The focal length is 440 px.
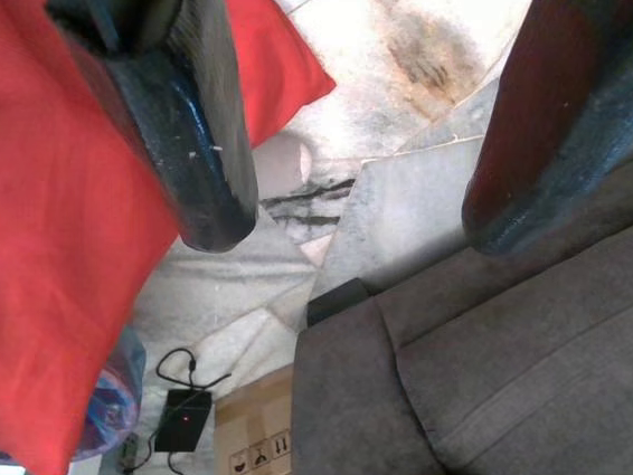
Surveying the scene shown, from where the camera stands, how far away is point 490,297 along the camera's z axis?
0.687 metres

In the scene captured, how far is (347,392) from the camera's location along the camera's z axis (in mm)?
704

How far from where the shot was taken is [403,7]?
1.974 feet

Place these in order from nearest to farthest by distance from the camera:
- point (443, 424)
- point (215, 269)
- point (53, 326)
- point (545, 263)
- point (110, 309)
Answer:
point (53, 326)
point (110, 309)
point (443, 424)
point (545, 263)
point (215, 269)

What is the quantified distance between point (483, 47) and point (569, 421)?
53.3 centimetres

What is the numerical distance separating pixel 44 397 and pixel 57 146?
188mm

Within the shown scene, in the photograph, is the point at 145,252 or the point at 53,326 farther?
the point at 145,252

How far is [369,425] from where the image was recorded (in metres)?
0.651

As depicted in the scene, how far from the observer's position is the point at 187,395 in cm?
102.2

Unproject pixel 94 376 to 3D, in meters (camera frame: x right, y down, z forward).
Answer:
(-0.182, 0.114, 0.359)

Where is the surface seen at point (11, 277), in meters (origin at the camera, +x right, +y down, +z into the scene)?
(-0.211, 0.028, 0.305)

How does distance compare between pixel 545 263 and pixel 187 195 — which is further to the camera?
pixel 545 263

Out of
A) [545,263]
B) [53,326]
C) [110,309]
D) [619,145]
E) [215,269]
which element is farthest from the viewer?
[215,269]

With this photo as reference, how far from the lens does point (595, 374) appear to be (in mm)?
531

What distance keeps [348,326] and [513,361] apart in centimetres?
29.9

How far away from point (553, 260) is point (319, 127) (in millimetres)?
419

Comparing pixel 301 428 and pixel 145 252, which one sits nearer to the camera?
pixel 145 252

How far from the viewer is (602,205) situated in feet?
2.288

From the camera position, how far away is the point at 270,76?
21.31 inches

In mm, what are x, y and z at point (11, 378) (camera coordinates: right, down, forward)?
(-211, 98, 304)

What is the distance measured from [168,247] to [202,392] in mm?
672

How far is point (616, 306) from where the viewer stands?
55.1 cm

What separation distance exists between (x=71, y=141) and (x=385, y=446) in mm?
548
